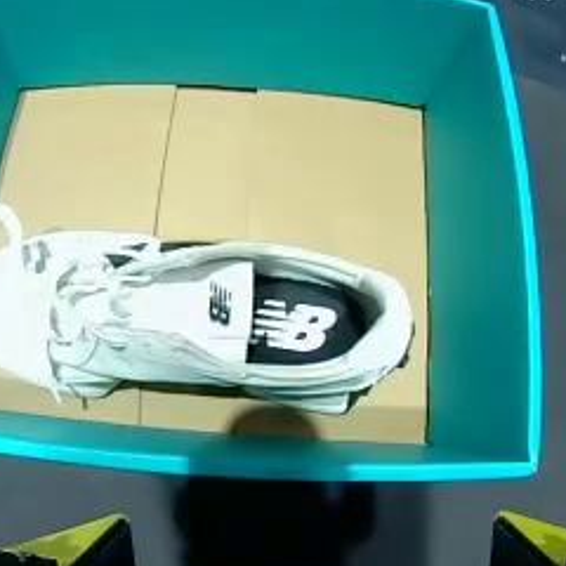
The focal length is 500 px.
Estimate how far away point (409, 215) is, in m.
0.381
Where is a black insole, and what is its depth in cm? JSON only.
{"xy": [310, 321], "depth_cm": 30.6}
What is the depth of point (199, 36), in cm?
30.6
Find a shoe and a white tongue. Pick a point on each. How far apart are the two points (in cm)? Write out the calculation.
Shoe: pixel (83, 314), depth ≈ 24.5 cm
White tongue: pixel (203, 303), depth ≈ 25.4 cm
Gap in the image plane ≈ 6.5 cm
Depth gap = 25.4 − 24.5 = 0.9 cm
Straight-line distance = √(gap in the image plane² + depth gap²) = √(6.5² + 0.9²) = 6.6 cm
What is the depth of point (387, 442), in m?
0.355
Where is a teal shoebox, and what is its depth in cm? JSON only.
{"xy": [152, 20], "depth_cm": 28.5}
